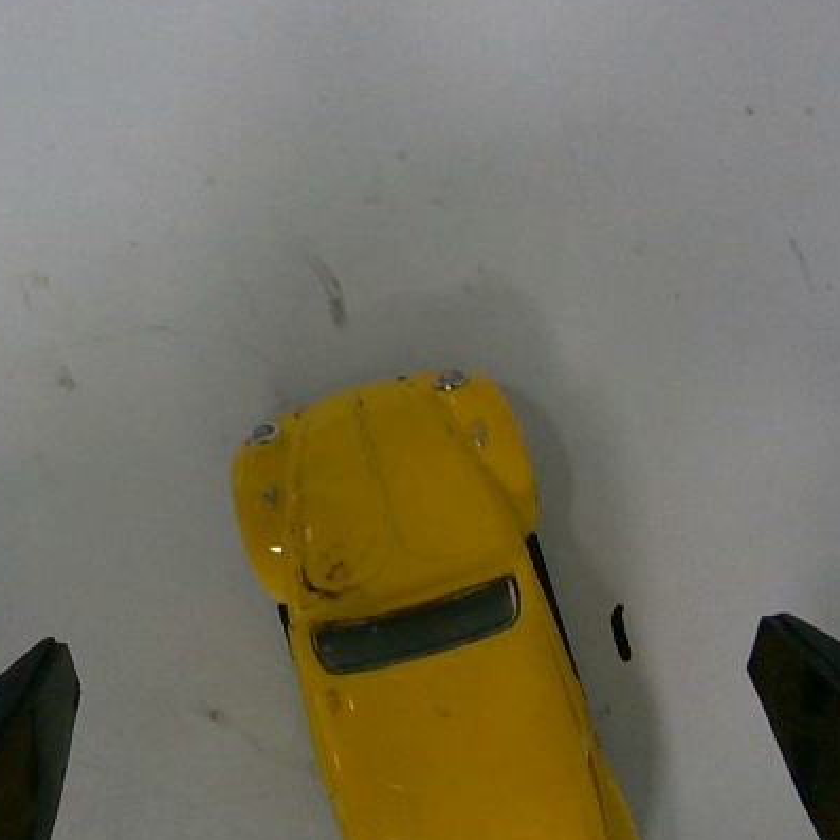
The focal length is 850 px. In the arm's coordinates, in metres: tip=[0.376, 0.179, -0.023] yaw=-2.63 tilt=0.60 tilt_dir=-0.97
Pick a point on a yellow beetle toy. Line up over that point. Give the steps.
Yellow beetle toy: pixel (436, 661)
Where the gripper would land: (374, 632)
Offset right in the image ≈ 0.008 m
Offset up in the image ≈ -0.004 m
Image right, in the arm's axes = (cos(yaw), sin(yaw)) = (cos(-2.63), sin(-2.63)) = (-0.872, -0.490)
Image up, in the arm's axes = (-sin(yaw), cos(yaw)) = (0.490, -0.872)
Move = offset right × image right + offset up × image up = 0.008 × (-0.872, -0.490) + (-0.004) × (0.490, -0.872) = (-0.009, 0.000) m
New position = tip + move = (0.376, 0.179) + (-0.009, 0.000) = (0.367, 0.179) m
Length of the move = √((-0.009)² + 0.000²) = 0.009 m
Lined up already (within 0.02 m)? 0.009 < 0.02, so yes
